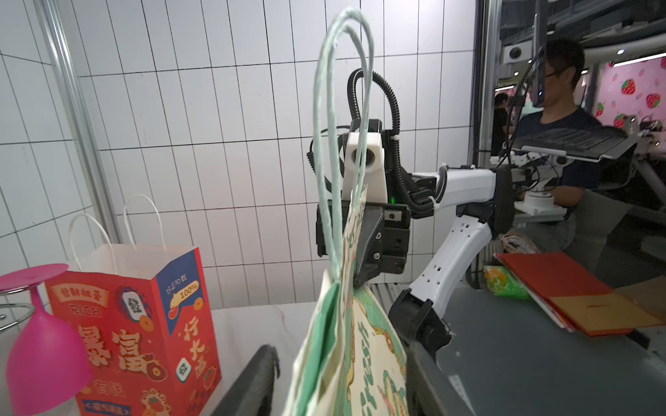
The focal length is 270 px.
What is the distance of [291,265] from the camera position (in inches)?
30.80

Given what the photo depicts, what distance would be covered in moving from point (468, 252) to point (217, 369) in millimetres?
523

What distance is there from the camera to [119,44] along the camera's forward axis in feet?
2.017

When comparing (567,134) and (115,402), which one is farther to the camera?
(567,134)

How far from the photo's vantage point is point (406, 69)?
2.125 feet

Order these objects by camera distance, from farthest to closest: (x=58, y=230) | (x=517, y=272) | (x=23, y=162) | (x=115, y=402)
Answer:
1. (x=517, y=272)
2. (x=58, y=230)
3. (x=23, y=162)
4. (x=115, y=402)

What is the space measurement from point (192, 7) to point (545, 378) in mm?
1008

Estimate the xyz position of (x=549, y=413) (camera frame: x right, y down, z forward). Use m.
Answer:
(0.345, 0.309, 0.443)

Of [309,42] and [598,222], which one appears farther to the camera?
[598,222]

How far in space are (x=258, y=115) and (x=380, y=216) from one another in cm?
51.3

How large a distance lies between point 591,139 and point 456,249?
407mm

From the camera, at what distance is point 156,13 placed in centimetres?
60.0

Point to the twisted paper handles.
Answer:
(334, 152)

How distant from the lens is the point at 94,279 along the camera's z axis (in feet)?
1.295

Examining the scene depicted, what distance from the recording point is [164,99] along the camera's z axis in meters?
0.650

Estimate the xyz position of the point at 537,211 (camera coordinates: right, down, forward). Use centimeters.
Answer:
(88.1, 1.3, 117.5)

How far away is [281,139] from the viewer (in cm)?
68.3

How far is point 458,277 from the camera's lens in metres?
0.510
